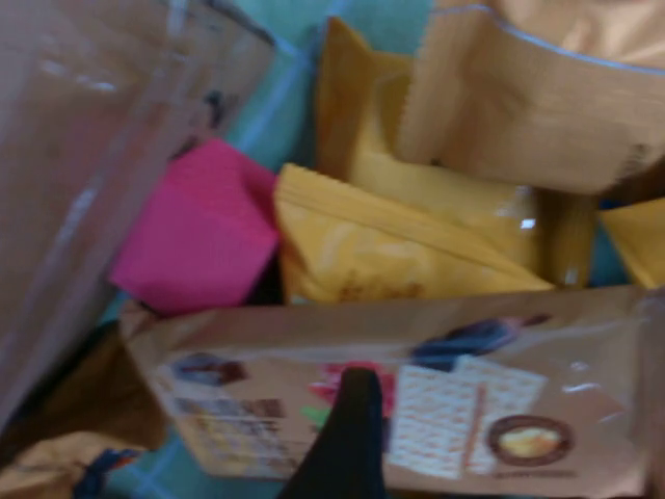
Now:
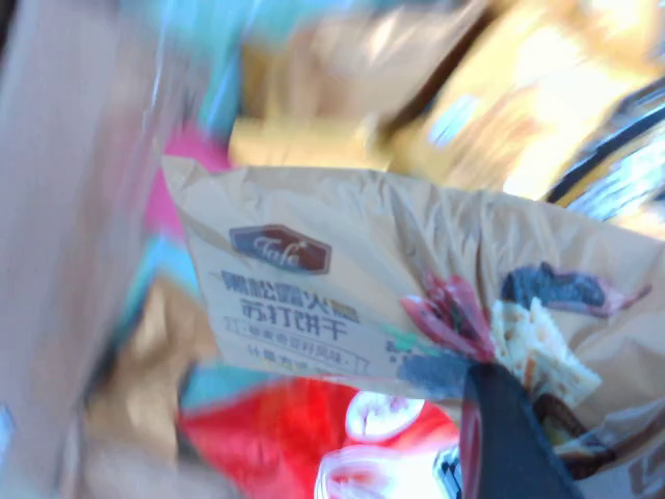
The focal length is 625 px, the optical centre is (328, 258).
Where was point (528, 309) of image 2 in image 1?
moved
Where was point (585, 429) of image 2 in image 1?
moved
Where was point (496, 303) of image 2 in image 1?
moved
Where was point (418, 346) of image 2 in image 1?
moved
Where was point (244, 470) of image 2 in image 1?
out of view
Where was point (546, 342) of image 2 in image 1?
moved
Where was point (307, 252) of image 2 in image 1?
moved
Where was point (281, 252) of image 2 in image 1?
moved
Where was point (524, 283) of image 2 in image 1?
moved
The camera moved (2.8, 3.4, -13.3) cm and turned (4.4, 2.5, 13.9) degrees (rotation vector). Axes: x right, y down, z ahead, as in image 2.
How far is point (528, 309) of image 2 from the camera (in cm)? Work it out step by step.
Match in image 1: it moved, so can't triangulate
Estimated depth: about 11.2 cm
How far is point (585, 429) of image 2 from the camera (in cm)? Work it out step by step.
Match in image 1: it moved, so can't triangulate
Estimated depth: about 10.8 cm
